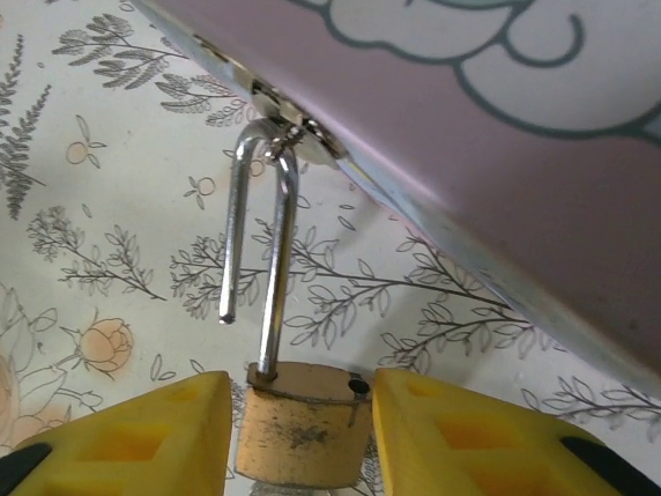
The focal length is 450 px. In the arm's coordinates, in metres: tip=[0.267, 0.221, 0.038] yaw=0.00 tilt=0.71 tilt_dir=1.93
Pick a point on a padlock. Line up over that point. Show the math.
Padlock: pixel (299, 435)
Going straight down, the gripper lands at: (302, 392)
Error right in the picture ≈ -0.001 m
Error up in the picture ≈ -0.009 m
Picture right, in the arm's axes = (cos(yaw), sin(yaw)) = (cos(0.00), sin(0.00)) = (1.000, 0.000)
Picture up, in the arm's axes = (-sin(yaw), cos(yaw)) = (0.000, 1.000)
Move = error right * picture right + error up * picture up = -0.001 * (1.000, 0.000) + (-0.009) * (0.000, 1.000) = (-0.001, -0.009) m
Target = tip + move = (0.267, 0.221) + (-0.001, -0.009) = (0.266, 0.212) m
Length of the move = sqrt((-0.001)^2 + (-0.009)^2) = 0.009 m
Lined up to begin with (within 0.02 m)? 0.009 < 0.02, so yes
